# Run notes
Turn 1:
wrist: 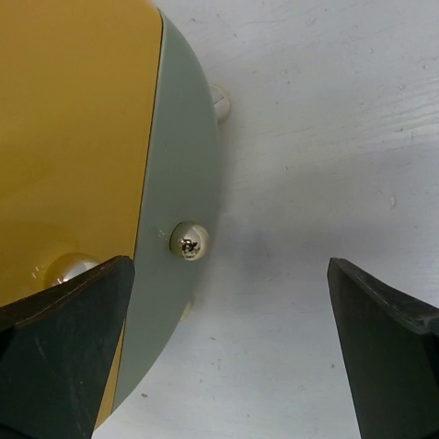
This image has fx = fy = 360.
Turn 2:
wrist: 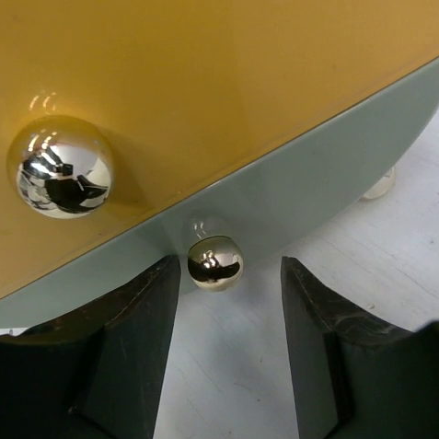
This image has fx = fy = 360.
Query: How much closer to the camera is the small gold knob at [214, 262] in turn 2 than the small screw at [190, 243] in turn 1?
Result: 7.1 centimeters
